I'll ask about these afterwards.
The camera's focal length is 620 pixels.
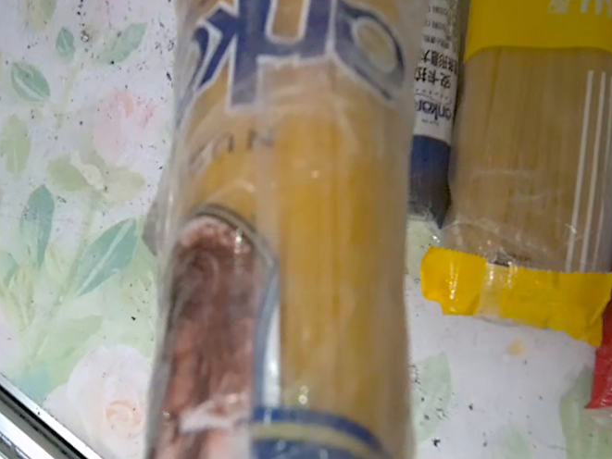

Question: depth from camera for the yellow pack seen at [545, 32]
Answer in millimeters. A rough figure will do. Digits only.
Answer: 312

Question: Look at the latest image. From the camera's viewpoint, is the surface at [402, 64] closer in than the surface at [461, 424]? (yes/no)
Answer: yes

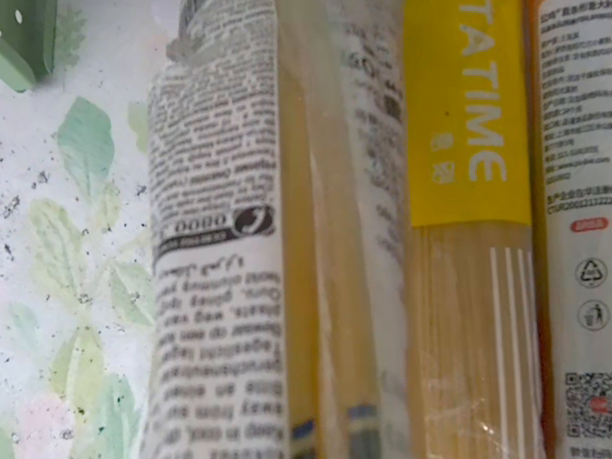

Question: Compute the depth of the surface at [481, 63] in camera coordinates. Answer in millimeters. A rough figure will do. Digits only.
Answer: 275

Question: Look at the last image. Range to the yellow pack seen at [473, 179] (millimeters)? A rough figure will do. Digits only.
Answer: 257

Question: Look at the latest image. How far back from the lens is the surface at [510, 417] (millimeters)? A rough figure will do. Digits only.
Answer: 231

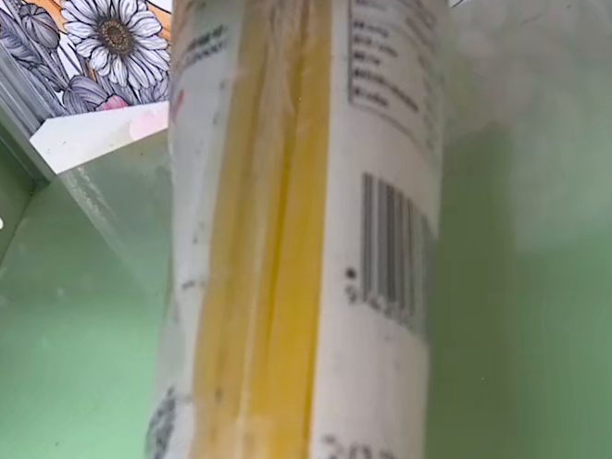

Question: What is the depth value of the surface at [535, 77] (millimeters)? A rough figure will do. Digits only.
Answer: 206

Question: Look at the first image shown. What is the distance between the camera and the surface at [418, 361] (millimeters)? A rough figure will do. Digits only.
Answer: 322

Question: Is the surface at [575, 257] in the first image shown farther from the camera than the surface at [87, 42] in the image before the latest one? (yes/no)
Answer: no

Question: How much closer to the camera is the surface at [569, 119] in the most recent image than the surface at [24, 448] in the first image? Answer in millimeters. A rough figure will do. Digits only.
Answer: 162

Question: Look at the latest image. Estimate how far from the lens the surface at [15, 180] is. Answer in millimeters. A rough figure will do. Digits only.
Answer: 285

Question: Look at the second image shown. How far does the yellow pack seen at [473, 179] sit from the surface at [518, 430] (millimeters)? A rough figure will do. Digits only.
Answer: 92

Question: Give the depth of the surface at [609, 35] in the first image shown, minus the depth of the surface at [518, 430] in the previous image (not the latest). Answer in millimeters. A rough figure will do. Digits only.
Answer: 78

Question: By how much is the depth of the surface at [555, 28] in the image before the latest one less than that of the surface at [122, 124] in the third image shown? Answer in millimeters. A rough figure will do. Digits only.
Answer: 344

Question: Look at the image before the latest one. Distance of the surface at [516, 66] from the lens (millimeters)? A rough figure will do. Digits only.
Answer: 280

